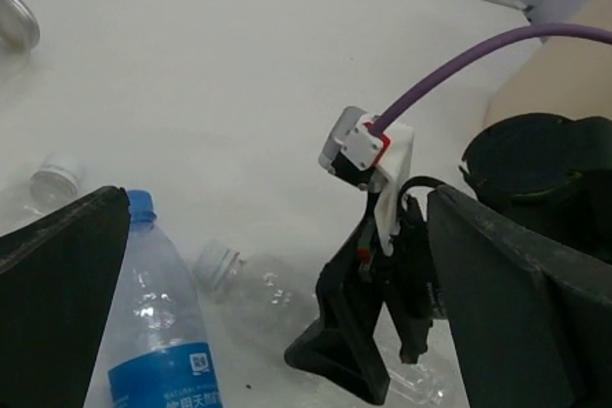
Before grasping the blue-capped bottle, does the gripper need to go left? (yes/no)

Yes.

